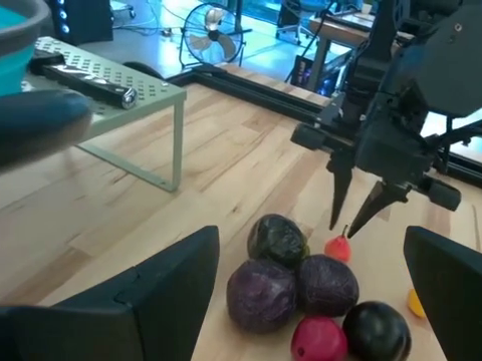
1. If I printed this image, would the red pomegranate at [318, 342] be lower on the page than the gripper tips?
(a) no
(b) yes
b
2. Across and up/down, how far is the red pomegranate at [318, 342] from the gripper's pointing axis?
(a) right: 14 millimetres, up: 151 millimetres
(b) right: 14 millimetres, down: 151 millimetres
b
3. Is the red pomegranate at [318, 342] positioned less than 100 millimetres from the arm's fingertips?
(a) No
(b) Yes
a
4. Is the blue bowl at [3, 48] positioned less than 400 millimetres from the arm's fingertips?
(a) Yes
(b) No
a
